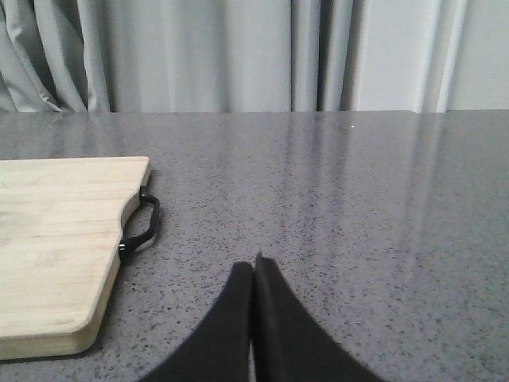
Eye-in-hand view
Determine whether the gripper is lined up with the black loop handle near (130, 244) to a tolerance of 50 mm.

No.

How far must the fingertips go to be at the pale wooden board near (66, 208)? I need it in millimetres. Number only.

261

How far is the black loop handle near (130, 244) beyond where the jaws currently end, along the gripper axis? I need it in millimetres. Number only.

154

